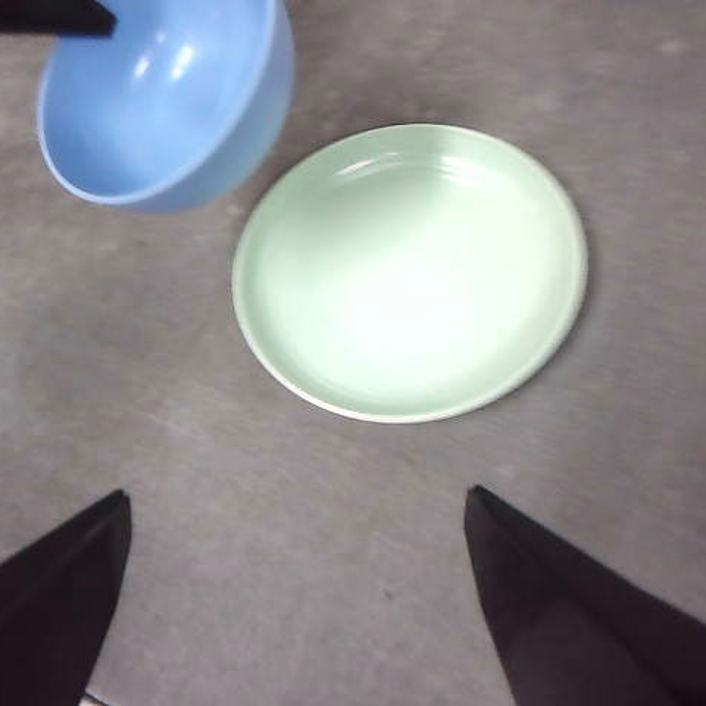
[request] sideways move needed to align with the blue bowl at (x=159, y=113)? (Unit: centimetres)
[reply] left by 7.7
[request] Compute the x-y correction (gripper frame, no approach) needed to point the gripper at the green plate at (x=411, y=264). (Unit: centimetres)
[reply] right by 7.0; down by 2.6
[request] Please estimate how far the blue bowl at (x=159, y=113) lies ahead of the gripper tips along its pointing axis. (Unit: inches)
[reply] 11.3
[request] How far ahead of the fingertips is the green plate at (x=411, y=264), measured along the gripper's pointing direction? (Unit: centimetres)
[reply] 29.8
